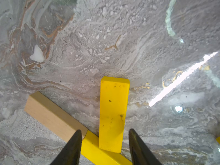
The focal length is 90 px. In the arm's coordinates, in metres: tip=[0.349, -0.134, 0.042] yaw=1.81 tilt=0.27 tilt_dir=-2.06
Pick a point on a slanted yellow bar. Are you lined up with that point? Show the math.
Slanted yellow bar: pixel (113, 111)
Spot straight below the gripper: (107, 123)
Error right in the picture ≈ 0.006 m
Error up in the picture ≈ 0.016 m
Picture right, in the arm's axes = (cos(yaw), sin(yaw)) = (cos(1.81), sin(1.81)) = (-0.237, 0.972)
Picture up, in the arm's axes = (-sin(yaw), cos(yaw)) = (-0.972, -0.237)
Move = error right × picture right + error up × picture up = 0.006 × (-0.237, 0.972) + 0.016 × (-0.972, -0.237) = (-0.017, 0.002) m
Goal = tip + move = (0.349, -0.134) + (-0.017, 0.002) = (0.332, -0.132) m
Distance to move = √((-0.017)² + 0.002²) = 0.017 m
Lined up (within 0.02 m)? 0.017 < 0.02, so yes
